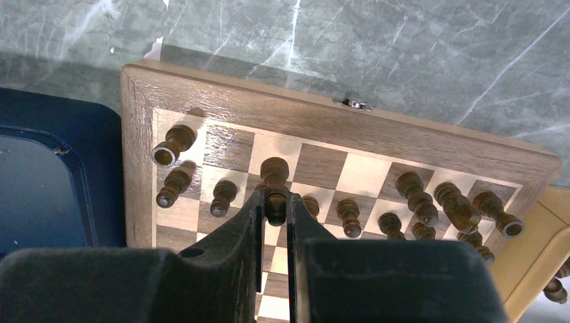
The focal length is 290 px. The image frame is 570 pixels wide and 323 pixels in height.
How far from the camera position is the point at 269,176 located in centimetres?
16.6

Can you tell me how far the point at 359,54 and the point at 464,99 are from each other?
0.080m

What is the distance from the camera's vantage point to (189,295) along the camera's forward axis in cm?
4.6

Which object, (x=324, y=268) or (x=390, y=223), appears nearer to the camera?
(x=324, y=268)

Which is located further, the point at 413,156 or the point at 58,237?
the point at 58,237

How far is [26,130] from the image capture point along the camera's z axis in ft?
0.516

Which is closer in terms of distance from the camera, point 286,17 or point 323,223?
point 286,17

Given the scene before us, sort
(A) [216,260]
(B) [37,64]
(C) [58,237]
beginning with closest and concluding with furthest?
(A) [216,260]
(B) [37,64]
(C) [58,237]

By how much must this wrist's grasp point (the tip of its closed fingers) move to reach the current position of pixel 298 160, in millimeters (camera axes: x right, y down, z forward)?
(11, -18, 45)

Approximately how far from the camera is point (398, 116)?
0.197 meters

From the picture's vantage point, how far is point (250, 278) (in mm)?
87

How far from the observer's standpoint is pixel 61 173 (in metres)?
0.228

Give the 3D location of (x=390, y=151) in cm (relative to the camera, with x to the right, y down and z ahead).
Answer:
(6.6, -0.5, 19.1)

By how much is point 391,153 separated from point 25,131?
0.213 metres

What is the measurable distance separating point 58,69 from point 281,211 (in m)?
0.182

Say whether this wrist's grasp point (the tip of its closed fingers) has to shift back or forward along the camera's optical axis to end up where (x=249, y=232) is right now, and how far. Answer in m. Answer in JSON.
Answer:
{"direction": "back", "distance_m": 0.056}

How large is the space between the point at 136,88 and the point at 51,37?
0.233 ft

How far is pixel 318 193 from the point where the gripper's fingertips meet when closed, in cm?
6.2

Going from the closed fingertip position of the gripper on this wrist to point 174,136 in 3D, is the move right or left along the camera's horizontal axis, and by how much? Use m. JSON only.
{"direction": "left", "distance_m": 0.064}

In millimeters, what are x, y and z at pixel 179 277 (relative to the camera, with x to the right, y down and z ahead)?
(-16, 17, 43)

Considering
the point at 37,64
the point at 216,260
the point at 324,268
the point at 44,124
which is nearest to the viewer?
the point at 324,268

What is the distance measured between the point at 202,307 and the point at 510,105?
23.3 cm

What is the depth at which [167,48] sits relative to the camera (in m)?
0.187

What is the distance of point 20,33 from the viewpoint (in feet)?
0.603

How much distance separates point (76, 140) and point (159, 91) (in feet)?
0.178

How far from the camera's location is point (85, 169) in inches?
6.66

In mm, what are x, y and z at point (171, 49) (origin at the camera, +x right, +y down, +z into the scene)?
(-77, -71, 187)
